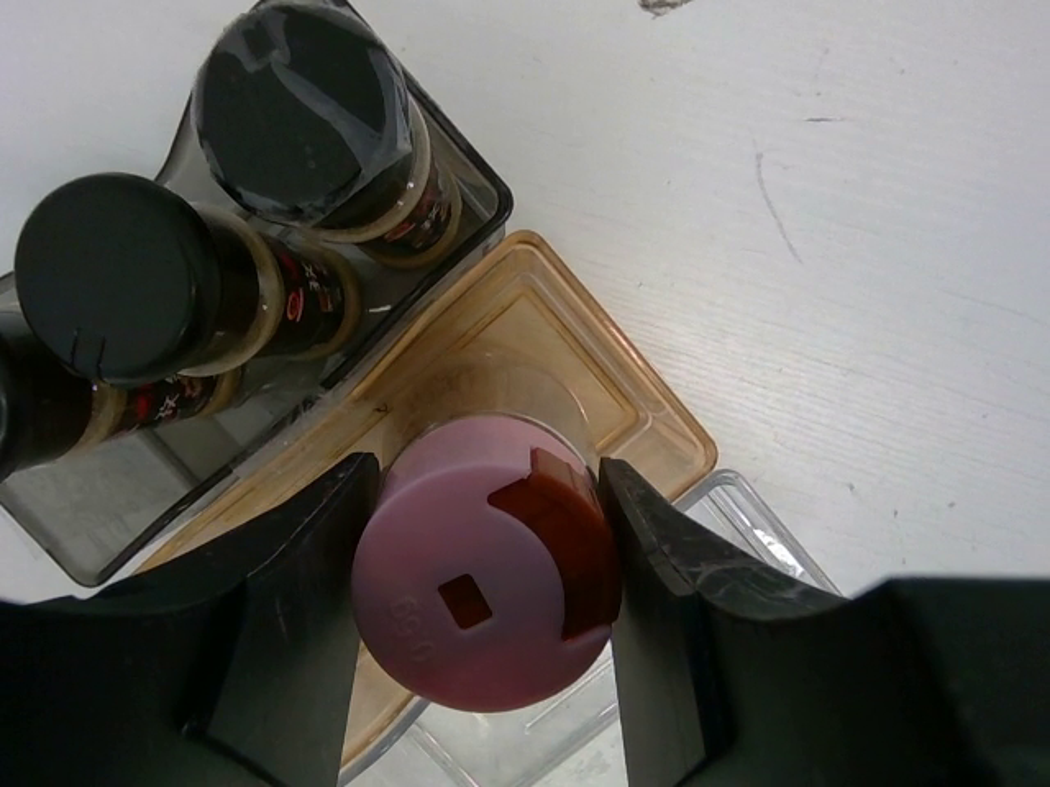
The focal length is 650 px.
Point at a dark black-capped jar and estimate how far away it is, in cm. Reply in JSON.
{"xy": [312, 127], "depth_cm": 11.8}
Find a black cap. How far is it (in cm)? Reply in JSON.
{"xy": [118, 282], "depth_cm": 12.1}
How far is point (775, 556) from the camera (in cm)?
23.4
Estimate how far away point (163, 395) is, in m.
0.183
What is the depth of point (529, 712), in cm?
24.6
